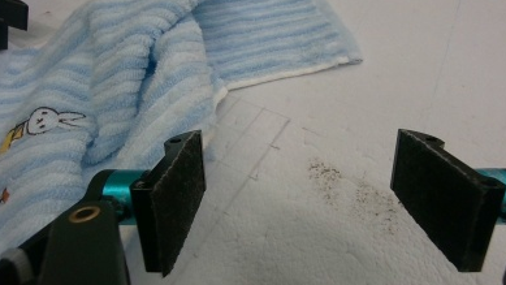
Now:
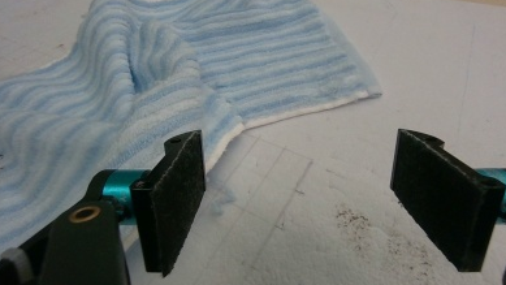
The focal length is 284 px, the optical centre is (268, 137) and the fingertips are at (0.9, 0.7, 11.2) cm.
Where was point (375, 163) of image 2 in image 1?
[350, 122]
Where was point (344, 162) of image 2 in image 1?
[320, 121]
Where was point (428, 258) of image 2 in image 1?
[393, 205]
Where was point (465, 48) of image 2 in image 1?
[448, 20]
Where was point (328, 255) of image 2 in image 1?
[298, 203]
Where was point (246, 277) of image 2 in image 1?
[218, 221]
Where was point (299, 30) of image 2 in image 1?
[286, 1]
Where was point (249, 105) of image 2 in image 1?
[231, 68]
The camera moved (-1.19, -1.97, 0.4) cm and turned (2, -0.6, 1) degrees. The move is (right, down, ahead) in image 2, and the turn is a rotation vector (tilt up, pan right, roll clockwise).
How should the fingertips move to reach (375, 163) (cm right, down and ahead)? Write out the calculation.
Same point in image 1: (350, 122)
Lens distortion: small
With the camera's turn undone = (350, 122) rotated by (-2, 0.6, -1) degrees = (353, 130)
Disparity in y = 130 - 163 = -33 px
Pixels from centre = 130 - 137 = -7 px
Depth = (focal length * move down - pixels from centre * move ahead) / disparity = (284 * (-1.97) - (-7) * 0.4) / (-33) = (-559.48 - (-2.8)) / (-33) = -556.68 / (-33) = 16.9 cm
Right of the camera = (x - centre x) * depth / focal length = (375 - 268) * 16.9 / 284 = 6.4 cm
Down from the camera = (y - centre y) * depth / focal length = (163 - 137) * 16.9 / 284 = 1.5 cm
Offset = (right, down, depth) - fingertips = (6.4, 1.5, 16.9) - (0.9, 0.7, 11.2) = (5.5, 0.8, 5.7) cm
Between the fingers? no
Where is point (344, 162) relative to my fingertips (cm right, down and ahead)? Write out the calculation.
Same point in image 1: (320, 121)
Lens distortion: small
With the camera's turn undone = (320, 121) rotated by (-2, 0.6, -1) degrees = (323, 130)
Disparity in y = 130 - 162 = -32 px
Pixels from centre = 130 - 137 = -7 px
Depth = (focal length * move down - pixels from centre * move ahead) / disparity = (284 * (-1.97) - (-7) * 0.4) / (-32) = (-559.48 - (-2.8)) / (-32) = -556.68 / (-32) = 17.4 cm
Right of the camera = (x - centre x) * depth / focal length = (344 - 268) * 17.4 / 284 = 4.7 cm
Down from the camera = (y - centre y) * depth / focal length = (162 - 137) * 17.4 / 284 = 1.5 cm
Offset = (right, down, depth) - fingertips = (4.7, 1.5, 17.4) - (0.9, 0.7, 11.2) = (3.8, 0.8, 6.2) cm
Between the fingers? no
